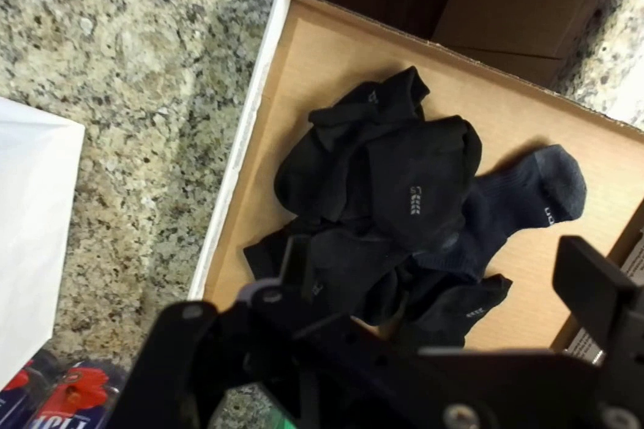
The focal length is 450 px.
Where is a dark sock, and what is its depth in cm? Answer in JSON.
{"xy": [425, 157], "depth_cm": 37.5}
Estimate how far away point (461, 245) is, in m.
0.427
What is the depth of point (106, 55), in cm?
36.5
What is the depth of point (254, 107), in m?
0.368
